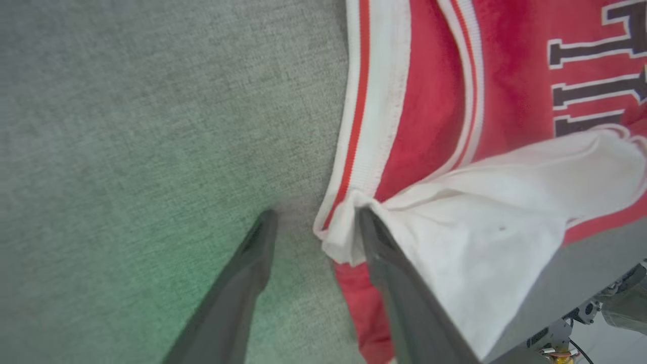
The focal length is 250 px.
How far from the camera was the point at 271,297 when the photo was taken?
0.375ft

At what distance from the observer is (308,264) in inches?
4.63

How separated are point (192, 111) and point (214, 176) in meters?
0.027

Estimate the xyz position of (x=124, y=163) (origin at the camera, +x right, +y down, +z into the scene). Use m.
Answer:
(-0.076, -0.005, 0.093)

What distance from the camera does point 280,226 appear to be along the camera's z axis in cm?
11.1

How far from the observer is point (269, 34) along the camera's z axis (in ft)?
0.313

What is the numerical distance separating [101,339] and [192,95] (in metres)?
0.112

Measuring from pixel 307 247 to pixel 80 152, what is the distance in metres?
0.097

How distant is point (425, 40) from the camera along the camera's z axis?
10.6cm

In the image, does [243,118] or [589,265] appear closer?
[243,118]

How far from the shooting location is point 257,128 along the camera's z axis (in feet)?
0.336

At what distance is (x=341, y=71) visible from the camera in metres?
0.104

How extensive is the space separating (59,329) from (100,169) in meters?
0.069

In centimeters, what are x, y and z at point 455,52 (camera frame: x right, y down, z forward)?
(6.0, -5.6, 11.0)

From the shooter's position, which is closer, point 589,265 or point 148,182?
point 148,182

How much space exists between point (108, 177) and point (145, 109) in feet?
0.099

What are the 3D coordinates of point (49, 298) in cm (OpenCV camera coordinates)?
(-10.8, 4.9, 9.1)

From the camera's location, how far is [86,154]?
0.089 metres

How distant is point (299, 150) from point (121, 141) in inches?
2.69

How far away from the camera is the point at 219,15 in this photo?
9.1 centimetres
